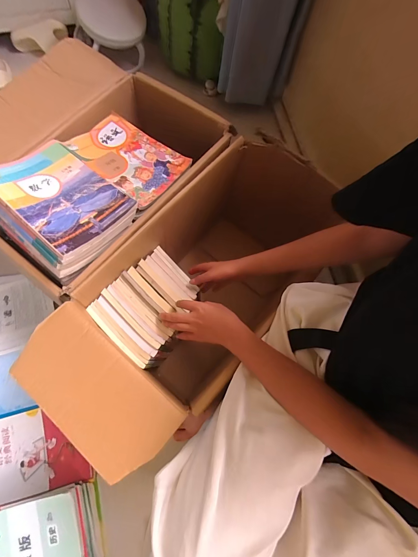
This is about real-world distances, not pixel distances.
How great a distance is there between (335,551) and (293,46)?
114.3 centimetres

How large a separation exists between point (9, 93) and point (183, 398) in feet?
2.71

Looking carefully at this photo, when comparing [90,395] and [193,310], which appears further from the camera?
[193,310]

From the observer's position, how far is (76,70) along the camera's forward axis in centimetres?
65.4

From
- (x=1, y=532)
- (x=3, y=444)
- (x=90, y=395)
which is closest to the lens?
(x=90, y=395)

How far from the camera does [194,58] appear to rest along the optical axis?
3.404 feet

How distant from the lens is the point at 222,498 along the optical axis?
301 mm

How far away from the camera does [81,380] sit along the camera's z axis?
39.2 cm

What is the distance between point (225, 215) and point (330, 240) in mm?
419

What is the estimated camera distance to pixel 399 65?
69.2cm

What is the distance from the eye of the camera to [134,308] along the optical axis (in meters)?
0.54

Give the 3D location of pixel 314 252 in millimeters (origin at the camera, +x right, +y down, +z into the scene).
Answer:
(167, -38, 467)

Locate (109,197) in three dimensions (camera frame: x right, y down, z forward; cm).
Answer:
(-20.9, -16.3, 54.2)

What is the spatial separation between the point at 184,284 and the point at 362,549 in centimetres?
47.9

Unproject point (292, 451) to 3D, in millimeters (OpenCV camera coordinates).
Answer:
(103, 222, 340)

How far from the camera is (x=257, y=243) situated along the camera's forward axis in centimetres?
90.7

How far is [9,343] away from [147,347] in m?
0.45

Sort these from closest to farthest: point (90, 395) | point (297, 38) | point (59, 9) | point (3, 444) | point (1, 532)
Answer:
point (90, 395), point (1, 532), point (3, 444), point (297, 38), point (59, 9)

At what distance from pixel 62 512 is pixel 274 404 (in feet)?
1.57

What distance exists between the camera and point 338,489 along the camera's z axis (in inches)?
14.71

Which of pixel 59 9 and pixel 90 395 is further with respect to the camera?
pixel 59 9

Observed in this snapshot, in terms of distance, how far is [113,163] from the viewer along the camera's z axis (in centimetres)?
62.6

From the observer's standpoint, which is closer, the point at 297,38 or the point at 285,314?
the point at 285,314
